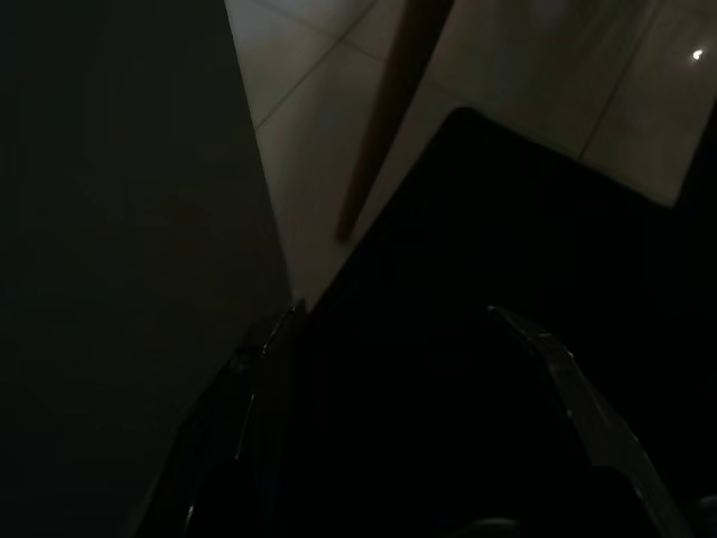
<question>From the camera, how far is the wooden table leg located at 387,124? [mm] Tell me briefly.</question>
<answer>It's roughly 563 mm from the lens.</answer>
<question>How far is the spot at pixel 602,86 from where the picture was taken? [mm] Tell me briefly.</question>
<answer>Depth: 1017 mm.</answer>
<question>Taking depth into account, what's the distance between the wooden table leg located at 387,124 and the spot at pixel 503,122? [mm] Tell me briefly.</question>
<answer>Around 505 mm.</answer>
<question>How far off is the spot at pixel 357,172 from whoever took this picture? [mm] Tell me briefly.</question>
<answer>Estimated at 715 mm.</answer>
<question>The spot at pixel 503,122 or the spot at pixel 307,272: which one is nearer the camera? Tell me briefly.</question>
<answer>The spot at pixel 307,272 is nearer the lens.</answer>
